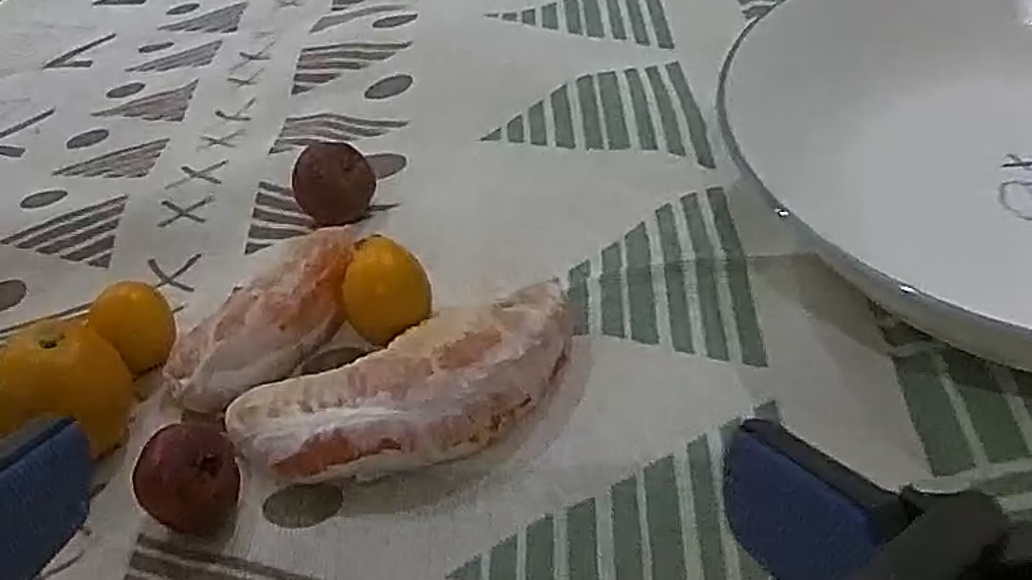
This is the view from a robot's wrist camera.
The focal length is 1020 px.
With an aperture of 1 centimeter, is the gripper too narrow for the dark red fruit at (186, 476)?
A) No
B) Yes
B) Yes
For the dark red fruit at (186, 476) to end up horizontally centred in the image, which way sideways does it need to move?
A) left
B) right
B) right
